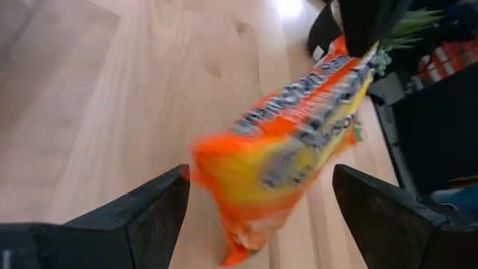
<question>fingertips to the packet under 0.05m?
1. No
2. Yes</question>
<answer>2</answer>
